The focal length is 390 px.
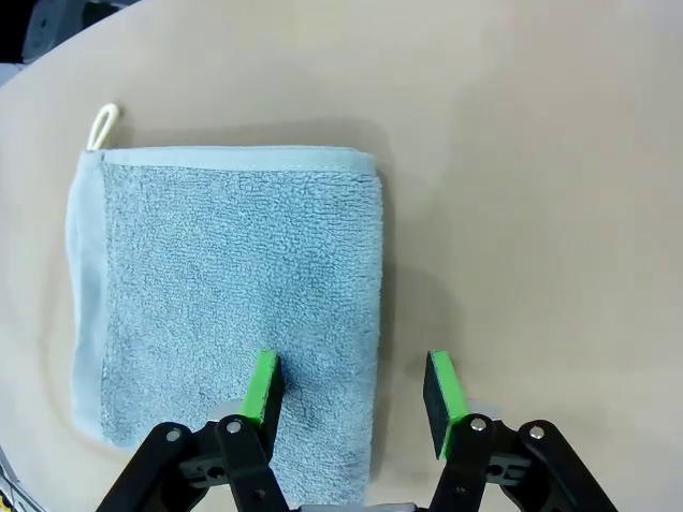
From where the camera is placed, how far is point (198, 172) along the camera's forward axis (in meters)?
0.148

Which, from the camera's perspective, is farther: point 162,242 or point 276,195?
point 162,242

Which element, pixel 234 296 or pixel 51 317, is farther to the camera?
pixel 51 317

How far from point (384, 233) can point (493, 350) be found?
0.065m

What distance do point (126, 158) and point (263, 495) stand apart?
0.513ft

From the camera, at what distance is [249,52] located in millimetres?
154

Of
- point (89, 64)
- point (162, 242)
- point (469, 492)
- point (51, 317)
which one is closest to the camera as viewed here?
point (469, 492)

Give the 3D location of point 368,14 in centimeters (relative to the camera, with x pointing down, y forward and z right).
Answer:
(-9.7, 13.6, 1.1)

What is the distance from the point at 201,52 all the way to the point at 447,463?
19.1cm

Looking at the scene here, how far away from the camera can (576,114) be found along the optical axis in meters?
0.120

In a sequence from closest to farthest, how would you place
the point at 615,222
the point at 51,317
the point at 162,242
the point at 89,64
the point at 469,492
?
the point at 469,492
the point at 615,222
the point at 162,242
the point at 89,64
the point at 51,317

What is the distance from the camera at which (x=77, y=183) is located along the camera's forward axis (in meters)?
0.175

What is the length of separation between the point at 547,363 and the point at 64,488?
21.79 inches

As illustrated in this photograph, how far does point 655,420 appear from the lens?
0.128m

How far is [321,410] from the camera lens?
148 mm

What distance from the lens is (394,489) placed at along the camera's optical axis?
17.7 cm

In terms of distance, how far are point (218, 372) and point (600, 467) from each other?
190 millimetres

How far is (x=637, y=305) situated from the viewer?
125 mm

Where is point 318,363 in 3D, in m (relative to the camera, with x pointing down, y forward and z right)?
(0.041, 0.145, -0.009)

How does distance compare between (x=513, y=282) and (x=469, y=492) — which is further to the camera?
(x=513, y=282)

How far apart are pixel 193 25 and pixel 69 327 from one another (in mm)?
227

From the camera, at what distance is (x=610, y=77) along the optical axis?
112 millimetres

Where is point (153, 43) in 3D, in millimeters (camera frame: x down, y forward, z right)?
(-113, 169, -100)
